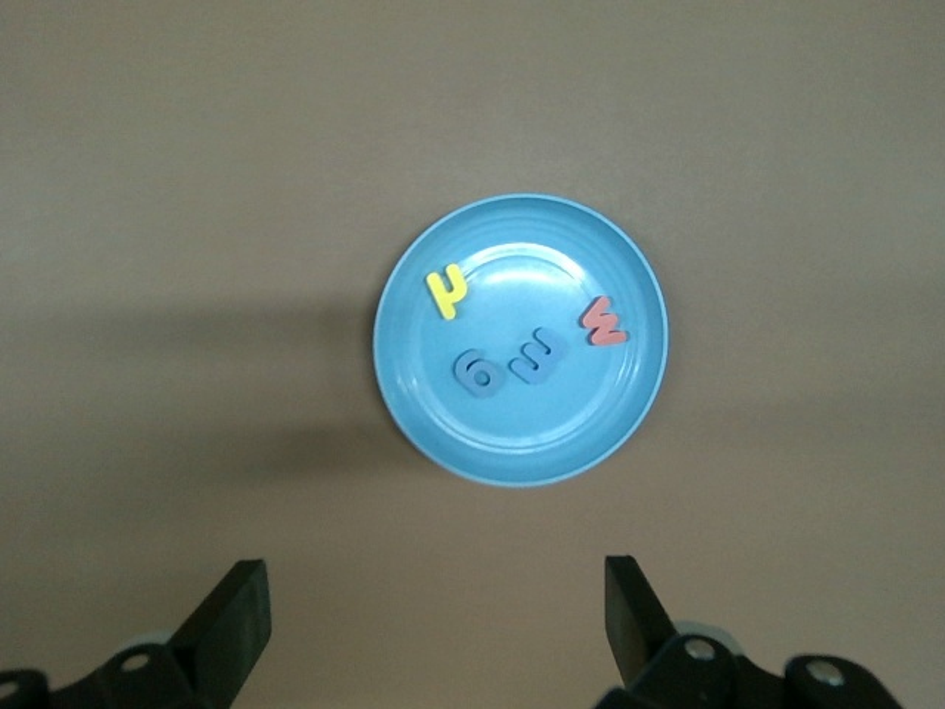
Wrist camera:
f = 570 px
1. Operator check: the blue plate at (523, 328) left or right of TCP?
right
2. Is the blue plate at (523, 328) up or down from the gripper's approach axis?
up
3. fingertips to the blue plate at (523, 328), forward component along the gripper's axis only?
24.5 cm
